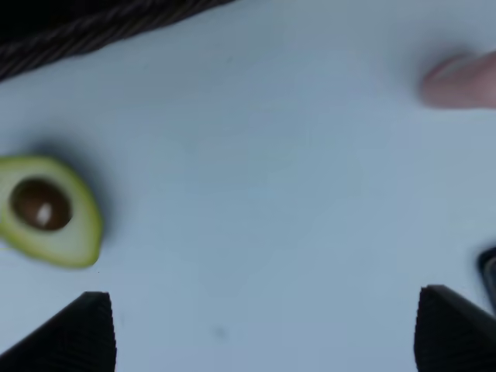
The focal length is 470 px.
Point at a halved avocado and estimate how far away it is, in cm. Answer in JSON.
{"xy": [50, 218], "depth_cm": 31.4}
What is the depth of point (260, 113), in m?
0.331
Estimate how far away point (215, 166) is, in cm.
33.7
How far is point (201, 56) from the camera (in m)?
0.323
